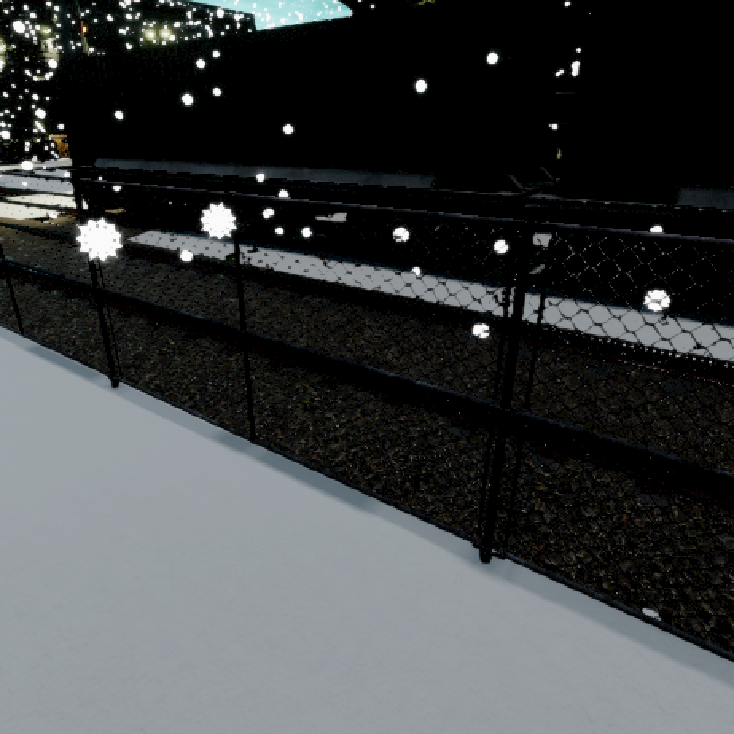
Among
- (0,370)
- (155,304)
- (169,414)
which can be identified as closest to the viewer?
(155,304)

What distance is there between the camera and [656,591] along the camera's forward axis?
319 cm

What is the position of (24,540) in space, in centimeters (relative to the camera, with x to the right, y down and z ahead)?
(-234, 117, 342)

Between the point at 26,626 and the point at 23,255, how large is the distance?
9.65m

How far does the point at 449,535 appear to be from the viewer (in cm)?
360

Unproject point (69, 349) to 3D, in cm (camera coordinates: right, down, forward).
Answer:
(-374, -23, 615)

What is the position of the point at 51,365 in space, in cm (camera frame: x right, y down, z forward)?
(-376, -3, 584)

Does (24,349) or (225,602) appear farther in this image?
(24,349)

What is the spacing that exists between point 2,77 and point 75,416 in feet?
213

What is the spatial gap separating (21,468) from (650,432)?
529 centimetres

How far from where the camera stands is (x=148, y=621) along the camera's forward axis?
309 centimetres

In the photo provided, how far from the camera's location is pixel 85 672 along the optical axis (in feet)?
9.49

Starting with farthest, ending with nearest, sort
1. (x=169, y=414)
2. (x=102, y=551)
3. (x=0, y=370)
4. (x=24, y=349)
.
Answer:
(x=24, y=349) → (x=0, y=370) → (x=169, y=414) → (x=102, y=551)

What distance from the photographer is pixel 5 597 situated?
305cm

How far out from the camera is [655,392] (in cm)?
519

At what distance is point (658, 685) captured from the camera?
2.79 metres

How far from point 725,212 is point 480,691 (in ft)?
20.1

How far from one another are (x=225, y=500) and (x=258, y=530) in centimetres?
44

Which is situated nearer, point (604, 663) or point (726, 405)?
point (604, 663)

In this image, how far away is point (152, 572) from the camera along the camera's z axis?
3319 mm

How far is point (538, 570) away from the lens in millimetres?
3211

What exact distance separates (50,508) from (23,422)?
1.49m
